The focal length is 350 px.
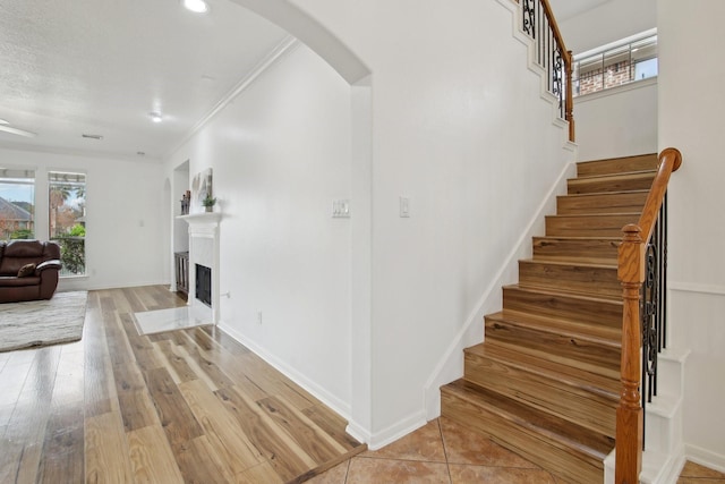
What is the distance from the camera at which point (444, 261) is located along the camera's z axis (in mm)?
2232

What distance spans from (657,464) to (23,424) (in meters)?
3.30

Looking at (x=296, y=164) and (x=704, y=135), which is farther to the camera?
(x=296, y=164)

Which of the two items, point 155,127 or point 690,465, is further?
point 155,127

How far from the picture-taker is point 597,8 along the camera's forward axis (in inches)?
170

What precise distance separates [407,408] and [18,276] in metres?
6.71

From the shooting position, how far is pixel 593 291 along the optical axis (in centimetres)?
233

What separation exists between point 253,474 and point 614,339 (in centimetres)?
202

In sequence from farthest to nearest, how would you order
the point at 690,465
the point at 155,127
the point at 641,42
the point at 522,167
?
the point at 155,127 > the point at 641,42 > the point at 522,167 > the point at 690,465

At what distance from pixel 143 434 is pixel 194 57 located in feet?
9.52

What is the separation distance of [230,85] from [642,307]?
12.5 feet

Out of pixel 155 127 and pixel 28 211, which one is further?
pixel 28 211

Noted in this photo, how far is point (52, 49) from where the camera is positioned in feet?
9.53

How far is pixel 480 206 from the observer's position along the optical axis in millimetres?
2492

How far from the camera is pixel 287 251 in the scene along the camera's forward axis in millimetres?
2857

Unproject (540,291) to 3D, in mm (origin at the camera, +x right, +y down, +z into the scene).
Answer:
(1220, 341, 2424)

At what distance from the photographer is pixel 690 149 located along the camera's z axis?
190 cm

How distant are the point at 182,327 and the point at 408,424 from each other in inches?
128

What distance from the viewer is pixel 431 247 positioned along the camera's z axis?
2.14 metres

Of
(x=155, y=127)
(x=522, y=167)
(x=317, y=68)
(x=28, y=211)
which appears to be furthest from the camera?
(x=28, y=211)

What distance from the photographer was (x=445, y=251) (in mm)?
2238

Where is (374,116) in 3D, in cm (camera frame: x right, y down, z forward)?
(6, -65, 183)

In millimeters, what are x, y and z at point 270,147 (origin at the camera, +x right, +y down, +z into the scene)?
(-812, -827, 3119)
